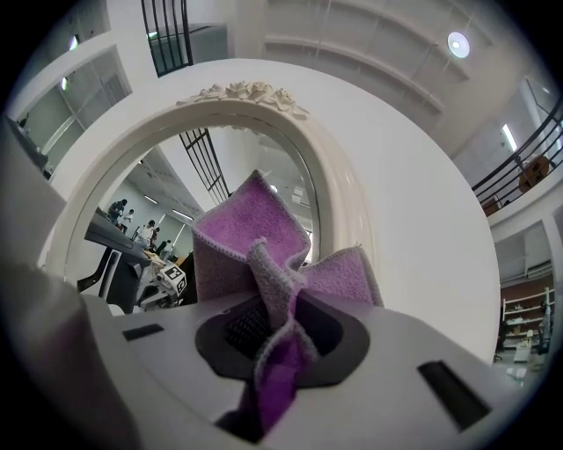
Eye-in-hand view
Could you check if the purple cloth at (252, 230) is closer to the camera than 20 cm?
A. No
B. Yes
B

depth of the point at (348, 225)
A. 5 cm
B. 2 cm
C. 24 cm
D. 11 cm
D

The point at (176, 163) is further than the point at (342, 158) by how much?
A. 186 cm
B. 109 cm
A

How far does the purple cloth at (252, 230) sit from the point at (176, 163)?
A. 137 cm
B. 300 cm
C. 657 cm
D. 1438 cm
B

Work out which of the point at (347, 140) and the point at (376, 219) is closer to the camera.
A. the point at (347, 140)
B. the point at (376, 219)
B

Is the point at (270, 276) out past 10 cm from the camera?
A. No
B. Yes
A

